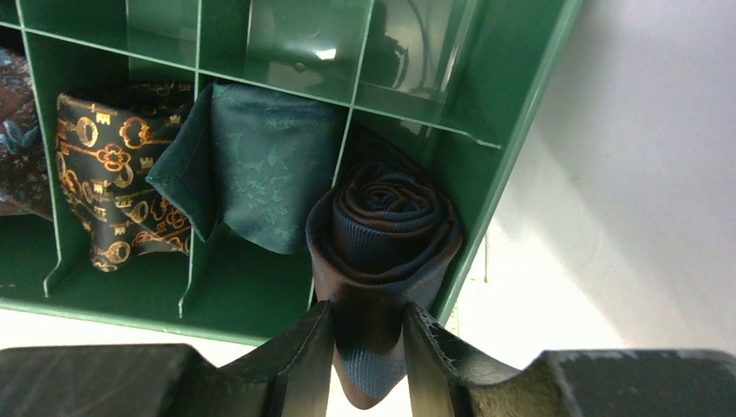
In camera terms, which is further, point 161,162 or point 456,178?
point 456,178

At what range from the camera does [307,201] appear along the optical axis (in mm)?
159

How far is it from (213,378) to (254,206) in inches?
4.99

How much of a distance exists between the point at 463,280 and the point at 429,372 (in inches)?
3.38

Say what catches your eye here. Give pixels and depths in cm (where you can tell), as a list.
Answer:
- rolled dark navy tie (382, 234)
- green tie (252, 165)
- green divided box (260, 291): 20.7 cm

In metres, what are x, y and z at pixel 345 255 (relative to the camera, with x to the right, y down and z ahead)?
(-0.011, 0.016, 0.142)

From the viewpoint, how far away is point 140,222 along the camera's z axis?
150 mm

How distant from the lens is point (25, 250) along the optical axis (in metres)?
0.189

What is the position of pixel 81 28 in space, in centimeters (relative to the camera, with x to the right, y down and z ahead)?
(-12.1, -7.6, 15.4)

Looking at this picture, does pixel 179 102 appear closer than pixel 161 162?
No

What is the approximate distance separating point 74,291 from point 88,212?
4.9cm

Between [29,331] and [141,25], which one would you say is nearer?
[141,25]

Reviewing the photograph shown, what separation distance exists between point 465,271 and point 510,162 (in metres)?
0.051

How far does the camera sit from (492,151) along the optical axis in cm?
15.4

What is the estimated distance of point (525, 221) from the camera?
23.4 cm

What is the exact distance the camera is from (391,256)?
0.141 meters

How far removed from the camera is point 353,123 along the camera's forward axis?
20.6 cm

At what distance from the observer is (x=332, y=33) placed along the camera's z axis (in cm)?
19.7
